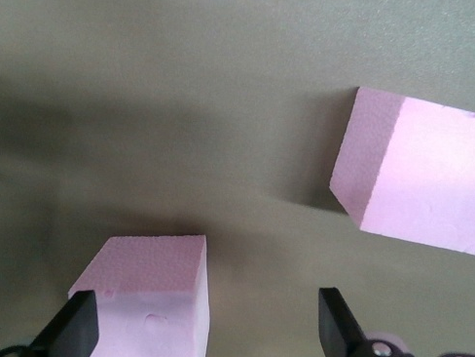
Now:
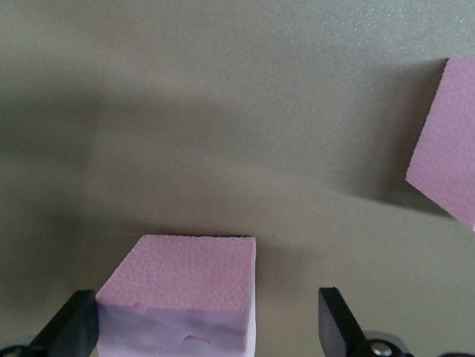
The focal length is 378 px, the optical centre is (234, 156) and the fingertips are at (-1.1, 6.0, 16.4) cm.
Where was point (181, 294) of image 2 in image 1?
[143, 282]
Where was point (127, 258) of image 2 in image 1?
[96, 257]
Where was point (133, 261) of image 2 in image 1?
[102, 259]
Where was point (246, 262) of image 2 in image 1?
[197, 255]
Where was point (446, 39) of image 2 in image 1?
[356, 71]
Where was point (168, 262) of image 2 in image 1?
[132, 258]
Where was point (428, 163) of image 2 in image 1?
[342, 174]
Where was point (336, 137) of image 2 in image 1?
[271, 152]
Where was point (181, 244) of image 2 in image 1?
[143, 243]
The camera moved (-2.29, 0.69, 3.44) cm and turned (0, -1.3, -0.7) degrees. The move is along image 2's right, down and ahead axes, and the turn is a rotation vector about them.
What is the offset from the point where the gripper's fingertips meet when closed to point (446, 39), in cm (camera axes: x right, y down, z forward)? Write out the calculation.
In image 1: (356, 71)
Lens distortion: small
Without the rotation = (356, 71) rotated by (0, 1.3, 0.7) degrees = (367, 72)
Parallax in x = 367 - 446 = -79 px
Pixels from centre = 367 - 234 = 133 px
Depth = (focal length * move right - pixels from centre * move ahead) / parallax = (378 * (-2.29) - 133 * 3.44) / (-79) = (-865.62 - 457.52) / (-79) = -1323.14 / (-79) = 16.7 cm
Right of the camera = (x - centre x) * depth / focal length = (446 - 234) * 16.7 / 378 = 9.4 cm
Down from the camera = (y - centre y) * depth / focal length = (39 - 156) * 16.7 / 378 = -5.2 cm
Offset = (right, down, depth) - fingertips = (9.4, -5.2, 16.7) - (-1.1, 6.0, 16.4) = (10.5, -11.2, 0.3) cm
Between the fingers? no
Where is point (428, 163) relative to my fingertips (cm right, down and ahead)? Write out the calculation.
In image 1: (342, 174)
Lens distortion: small
Without the rotation = (342, 174) rotated by (0, 1.3, 0.7) degrees = (351, 176)
Parallax in x = 351 - 428 = -77 px
Pixels from centre = 351 - 234 = 117 px
Depth = (focal length * move right - pixels from centre * move ahead) / parallax = (378 * (-2.29) - 117 * 3.44) / (-77) = (-865.62 - 402.48) / (-77) = -1268.1 / (-77) = 16.5 cm
Right of the camera = (x - centre x) * depth / focal length = (428 - 234) * 16.5 / 378 = 8.5 cm
Down from the camera = (y - centre y) * depth / focal length = (163 - 156) * 16.5 / 378 = 0.3 cm
Offset = (right, down, depth) - fingertips = (8.5, 0.3, 16.5) - (-1.1, 6.0, 16.4) = (9.6, -5.7, 0.1) cm
Between the fingers? no
